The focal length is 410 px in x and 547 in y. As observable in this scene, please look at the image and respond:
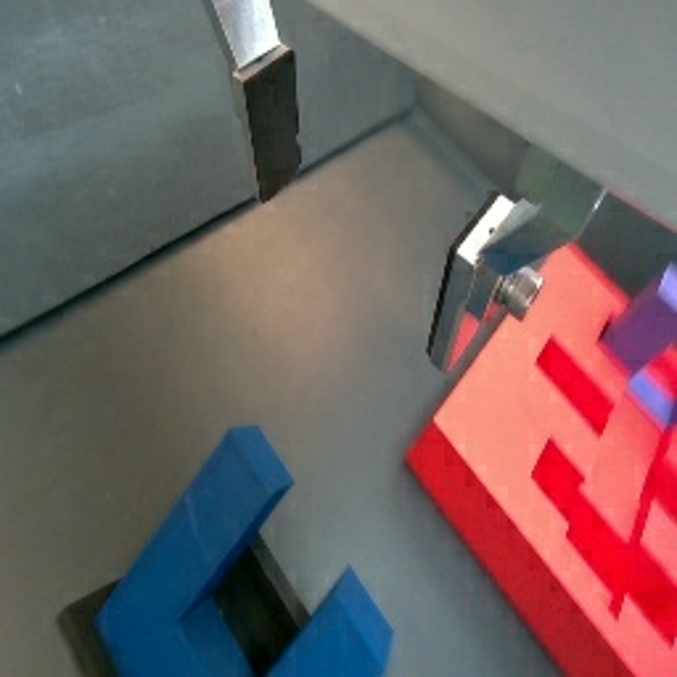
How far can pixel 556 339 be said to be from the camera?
330 millimetres

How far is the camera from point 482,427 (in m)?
0.274

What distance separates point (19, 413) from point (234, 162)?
0.216 meters

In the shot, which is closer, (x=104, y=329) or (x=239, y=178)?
(x=104, y=329)

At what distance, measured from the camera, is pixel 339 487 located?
28.8cm

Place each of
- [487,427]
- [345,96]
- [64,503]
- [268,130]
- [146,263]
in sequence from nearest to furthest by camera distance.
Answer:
[268,130] < [64,503] < [487,427] < [146,263] < [345,96]

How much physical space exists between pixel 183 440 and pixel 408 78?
1.393 feet

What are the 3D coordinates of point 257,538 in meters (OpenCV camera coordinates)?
(-0.038, 0.078, 0.212)

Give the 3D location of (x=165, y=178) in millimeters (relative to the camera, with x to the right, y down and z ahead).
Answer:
(-131, -95, 325)

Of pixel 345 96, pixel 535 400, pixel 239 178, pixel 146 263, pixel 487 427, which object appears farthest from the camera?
pixel 345 96

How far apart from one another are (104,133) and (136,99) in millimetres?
32

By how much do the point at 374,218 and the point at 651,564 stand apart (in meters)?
0.301

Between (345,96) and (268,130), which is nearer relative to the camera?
(268,130)

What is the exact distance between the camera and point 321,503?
28.0cm

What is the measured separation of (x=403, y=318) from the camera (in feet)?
1.211

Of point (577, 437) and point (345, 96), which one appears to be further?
point (345, 96)

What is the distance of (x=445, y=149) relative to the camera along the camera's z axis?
0.505 metres

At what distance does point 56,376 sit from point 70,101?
14.2 centimetres

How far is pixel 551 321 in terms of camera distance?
338 millimetres

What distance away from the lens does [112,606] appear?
193mm

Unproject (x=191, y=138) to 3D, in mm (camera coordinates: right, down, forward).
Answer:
(-115, -123, 337)

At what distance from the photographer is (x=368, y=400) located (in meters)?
0.324

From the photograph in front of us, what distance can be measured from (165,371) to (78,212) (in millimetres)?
104
